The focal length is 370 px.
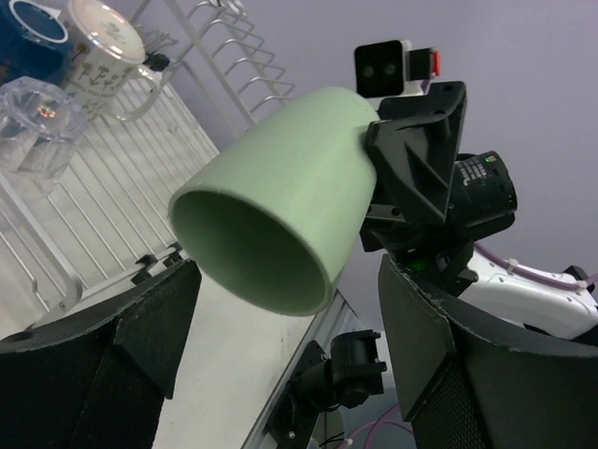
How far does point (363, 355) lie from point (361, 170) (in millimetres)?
391

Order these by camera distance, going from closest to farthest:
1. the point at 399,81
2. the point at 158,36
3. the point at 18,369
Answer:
the point at 18,369
the point at 399,81
the point at 158,36

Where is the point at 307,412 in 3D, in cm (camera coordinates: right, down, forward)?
(0.4, 27.4, 53.8)

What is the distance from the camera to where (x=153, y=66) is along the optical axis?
0.606 meters

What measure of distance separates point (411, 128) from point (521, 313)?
0.304 m

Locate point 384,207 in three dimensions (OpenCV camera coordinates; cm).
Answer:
(5.3, -1.3, 24.2)

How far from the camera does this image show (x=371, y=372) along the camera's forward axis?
1.551 ft

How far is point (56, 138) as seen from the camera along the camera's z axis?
0.313m

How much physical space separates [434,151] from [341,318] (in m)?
0.622

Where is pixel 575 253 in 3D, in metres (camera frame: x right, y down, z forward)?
(0.499, 0.049, 0.665)

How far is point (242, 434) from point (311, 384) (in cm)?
12.0

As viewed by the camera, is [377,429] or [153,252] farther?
[377,429]

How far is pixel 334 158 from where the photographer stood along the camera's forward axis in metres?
0.155

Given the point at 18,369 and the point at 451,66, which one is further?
the point at 451,66

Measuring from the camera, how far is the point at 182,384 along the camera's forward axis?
43.2cm

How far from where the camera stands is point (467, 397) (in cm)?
8.4

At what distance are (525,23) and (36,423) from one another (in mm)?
750

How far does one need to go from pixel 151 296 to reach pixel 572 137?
725 mm

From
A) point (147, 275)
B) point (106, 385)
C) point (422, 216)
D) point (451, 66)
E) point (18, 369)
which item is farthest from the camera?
point (451, 66)

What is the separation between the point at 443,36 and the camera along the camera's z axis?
62.5 cm

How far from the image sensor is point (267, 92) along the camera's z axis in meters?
0.750

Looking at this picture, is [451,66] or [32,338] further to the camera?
[451,66]

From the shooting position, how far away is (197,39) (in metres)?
0.469
